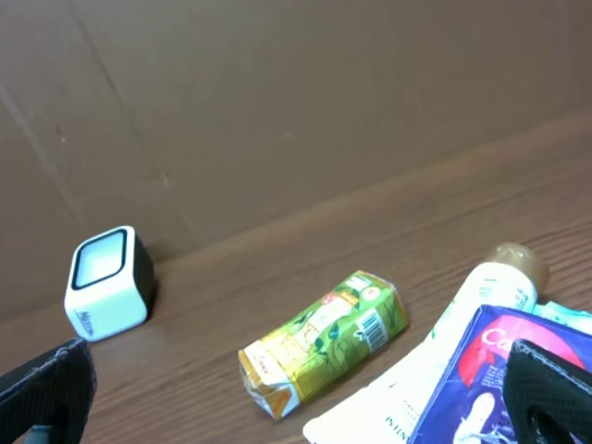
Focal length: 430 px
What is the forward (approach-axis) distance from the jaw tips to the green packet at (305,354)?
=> 17.7 centimeters.
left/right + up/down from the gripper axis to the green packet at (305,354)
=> 0.5 centimeters right / 16.7 centimeters down.
